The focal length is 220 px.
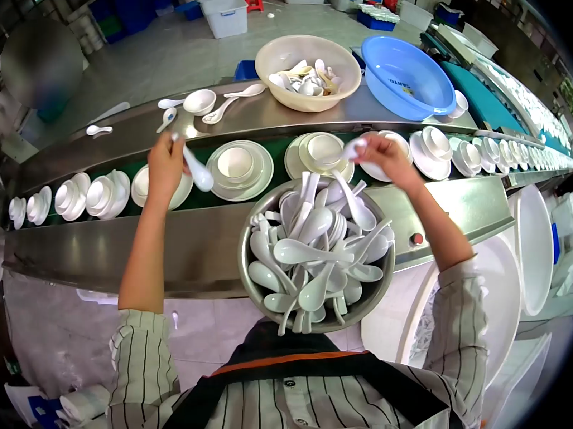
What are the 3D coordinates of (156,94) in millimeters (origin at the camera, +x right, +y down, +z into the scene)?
(-1181, -1111, 1561)

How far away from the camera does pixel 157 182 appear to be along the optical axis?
0.913 feet

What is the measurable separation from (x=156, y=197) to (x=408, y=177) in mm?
387

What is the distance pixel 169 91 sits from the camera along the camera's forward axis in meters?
1.581

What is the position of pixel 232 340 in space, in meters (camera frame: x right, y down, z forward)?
(-0.290, 0.736, 1.100)

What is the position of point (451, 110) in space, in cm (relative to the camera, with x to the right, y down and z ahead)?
(51.6, -30.3, 47.6)

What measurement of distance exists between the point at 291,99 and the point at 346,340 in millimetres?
1317

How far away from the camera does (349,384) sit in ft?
0.667

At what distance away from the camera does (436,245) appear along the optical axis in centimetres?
31.2

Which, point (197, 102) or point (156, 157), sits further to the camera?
point (197, 102)

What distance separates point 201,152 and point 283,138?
0.223 m

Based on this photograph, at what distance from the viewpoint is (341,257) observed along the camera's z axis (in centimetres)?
31.6

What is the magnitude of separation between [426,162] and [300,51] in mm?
488

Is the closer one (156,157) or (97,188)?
(156,157)

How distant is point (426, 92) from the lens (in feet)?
1.817

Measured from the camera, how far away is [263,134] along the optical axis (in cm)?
55.8

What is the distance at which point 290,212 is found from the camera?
0.377m

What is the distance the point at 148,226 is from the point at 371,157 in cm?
36.1

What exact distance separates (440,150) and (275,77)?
1.656ft

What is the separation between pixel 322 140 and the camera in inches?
19.40
